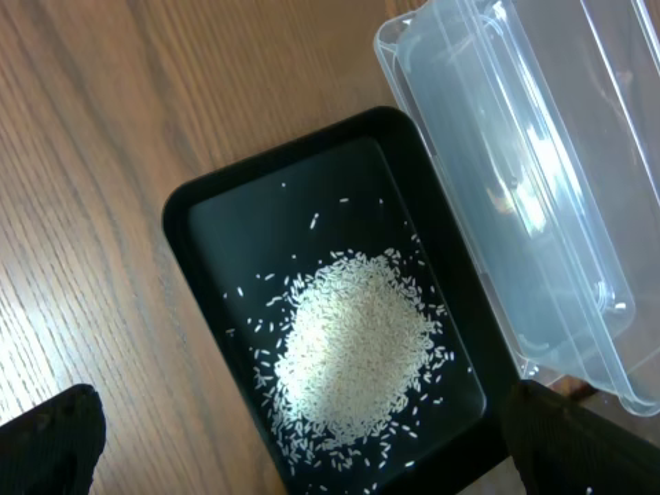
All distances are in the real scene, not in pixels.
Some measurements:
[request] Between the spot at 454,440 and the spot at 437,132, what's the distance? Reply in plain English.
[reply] The spot at 437,132 lies at a distance from the spot at 454,440 of about 0.241 metres.
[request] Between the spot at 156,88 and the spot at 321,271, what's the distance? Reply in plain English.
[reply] The spot at 321,271 lies at a distance from the spot at 156,88 of about 0.169 metres.
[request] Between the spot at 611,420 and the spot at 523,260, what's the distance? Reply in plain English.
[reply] The spot at 523,260 lies at a distance from the spot at 611,420 of about 0.207 metres.
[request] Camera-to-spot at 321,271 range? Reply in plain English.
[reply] The distance from the camera to the spot at 321,271 is 0.326 metres.
